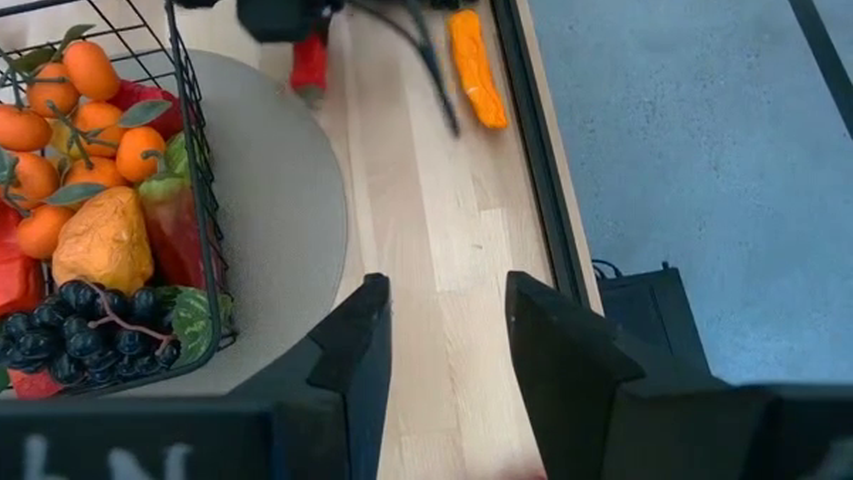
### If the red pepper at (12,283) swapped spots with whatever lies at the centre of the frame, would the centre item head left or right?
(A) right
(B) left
B

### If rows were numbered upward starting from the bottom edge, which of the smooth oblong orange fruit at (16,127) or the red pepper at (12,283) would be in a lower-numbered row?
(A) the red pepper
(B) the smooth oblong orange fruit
A

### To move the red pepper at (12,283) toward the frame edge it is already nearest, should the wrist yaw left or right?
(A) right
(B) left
A

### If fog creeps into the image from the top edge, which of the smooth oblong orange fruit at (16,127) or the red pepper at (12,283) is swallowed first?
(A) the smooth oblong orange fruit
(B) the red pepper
A

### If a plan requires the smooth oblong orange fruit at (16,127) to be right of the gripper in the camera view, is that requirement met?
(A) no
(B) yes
A

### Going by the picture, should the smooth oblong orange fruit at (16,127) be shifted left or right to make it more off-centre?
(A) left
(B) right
A

